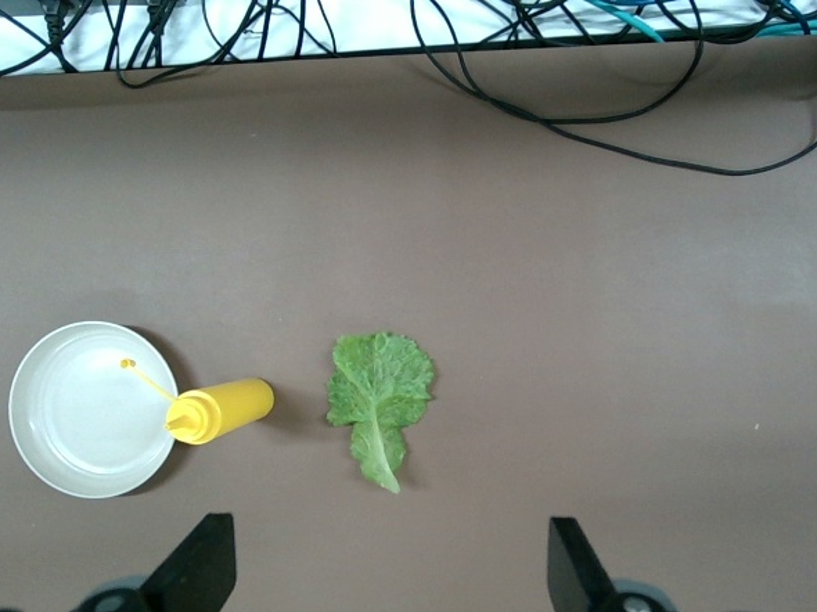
1. In the camera image, which way should you not move to go from the yellow squeeze bottle at [220, 410] toward the lettuce leaf, right or left?
(a) left (b) right
a
2. Would shifting the yellow squeeze bottle at [220, 410] a little to the left in the picture bring it closer to the lettuce leaf there?
(a) no (b) yes
a
